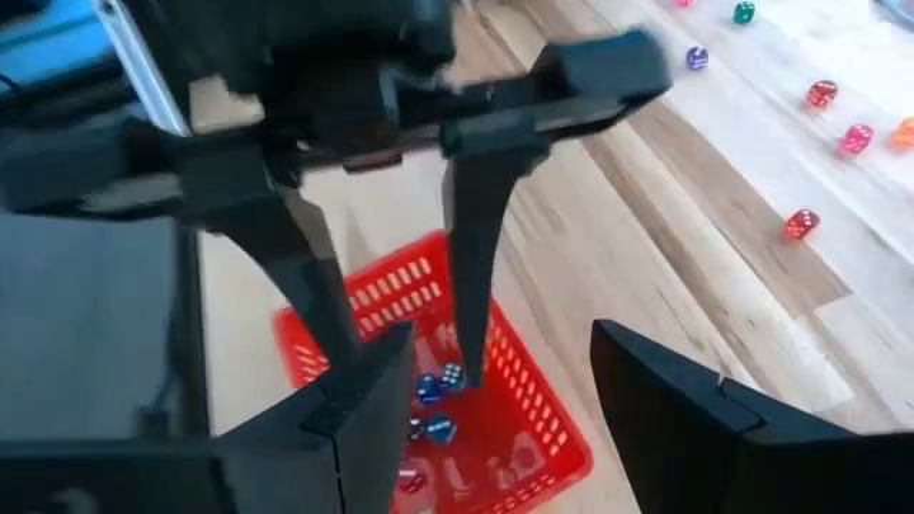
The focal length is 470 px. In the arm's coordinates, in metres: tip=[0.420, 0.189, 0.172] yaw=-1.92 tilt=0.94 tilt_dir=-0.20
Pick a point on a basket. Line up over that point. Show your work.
Basket: at (516, 457)
Spot straight below the gripper: (547, 453)
Error right in the picture ≈ -0.018 m
Error up in the picture ≈ 0.001 m
Picture right, in the arm's axes = (cos(yaw), sin(yaw)) = (cos(-1.92), sin(-1.92)) = (-0.342, -0.940)
Picture up, in the arm's axes = (-sin(yaw), cos(yaw)) = (0.940, -0.342)
Move = error right × picture right + error up × picture up = -0.018 × (-0.342, -0.940) + 0.001 × (0.940, -0.342) = (0.007, 0.017) m
Goal = tip + move = (0.420, 0.189) + (0.007, 0.017) = (0.427, 0.206) m
Length of the move = √(0.007² + 0.017²) = 0.018 m
Already lined up (within 0.02 m)? 0.018 < 0.02, so yes
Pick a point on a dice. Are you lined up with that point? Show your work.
Dice: at (443, 427)
Spot straight below the gripper: (547, 453)
Error right in the picture ≈ -0.058 m
Error up in the picture ≈ 0.016 m
Picture right, in the arm's axes = (cos(yaw), sin(yaw)) = (cos(-1.92), sin(-1.92)) = (-0.342, -0.940)
Picture up, in the arm's axes = (-sin(yaw), cos(yaw)) = (0.940, -0.342)
Move = error right × picture right + error up × picture up = -0.058 × (-0.342, -0.940) + 0.016 × (0.940, -0.342) = (0.035, 0.049) m
Goal = tip + move = (0.420, 0.189) + (0.035, 0.049) = (0.455, 0.238) m
Length of the move = √(0.035² + 0.049²) = 0.060 m
Lined up (within 0.02 m)? 0.060 ≥ 0.02, so no
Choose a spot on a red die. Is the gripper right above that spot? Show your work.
Red die: at (804, 220)
Spot straight below the gripper: (547, 453)
Error right in the picture ≈ 0.178 m
Error up in the picture ≈ 0.139 m
Picture right, in the arm's axes = (cos(yaw), sin(yaw)) = (cos(-1.92), sin(-1.92)) = (-0.342, -0.940)
Picture up, in the arm's axes = (-sin(yaw), cos(yaw)) = (0.940, -0.342)
Move = error right × picture right + error up × picture up = 0.178 × (-0.342, -0.940) + 0.139 × (0.940, -0.342) = (0.070, -0.215) m
Goal = tip + move = (0.420, 0.189) + (0.070, -0.215) = (0.490, -0.026) m
Length of the move = √(0.070² + (-0.215)²) = 0.226 m
Lined up (within 0.02 m)? 0.226 ≥ 0.02, so no
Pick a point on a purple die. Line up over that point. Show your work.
Purple die: at (696, 57)
Spot straight below the gripper: (547, 453)
Error right in the picture ≈ 0.154 m
Error up in the picture ≈ 0.316 m
Picture right, in the arm's axes = (cos(yaw), sin(yaw)) = (cos(-1.92), sin(-1.92)) = (-0.342, -0.940)
Picture up, in the arm's axes = (-sin(yaw), cos(yaw)) = (0.940, -0.342)
Move = error right × picture right + error up × picture up = 0.154 × (-0.342, -0.940) + 0.316 × (0.940, -0.342) = (0.244, -0.253) m
Goal = tip + move = (0.420, 0.189) + (0.244, -0.253) = (0.664, -0.064) m
Length of the move = √(0.244² + (-0.253)²) = 0.351 m
Already lined up (within 0.02 m)? 0.351 ≥ 0.02, so no
